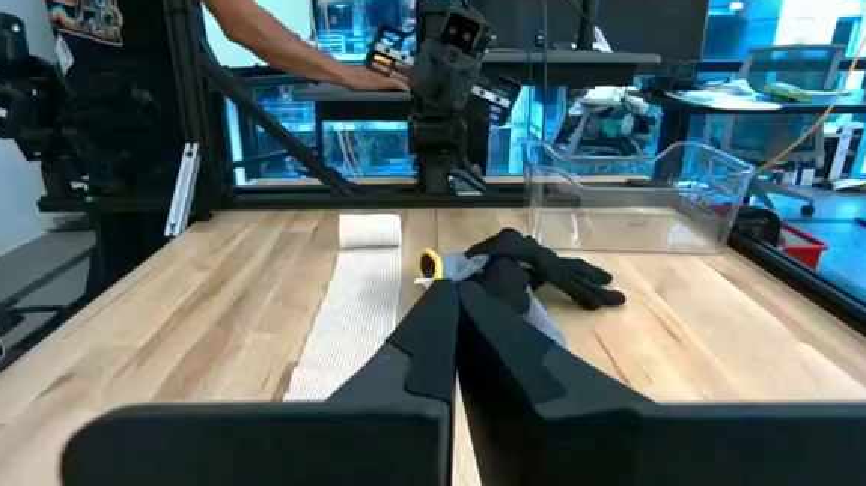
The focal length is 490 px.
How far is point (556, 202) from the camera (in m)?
0.592
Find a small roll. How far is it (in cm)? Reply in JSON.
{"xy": [366, 230], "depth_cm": 60.8}
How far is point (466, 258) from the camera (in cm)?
47.1
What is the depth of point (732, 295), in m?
0.490
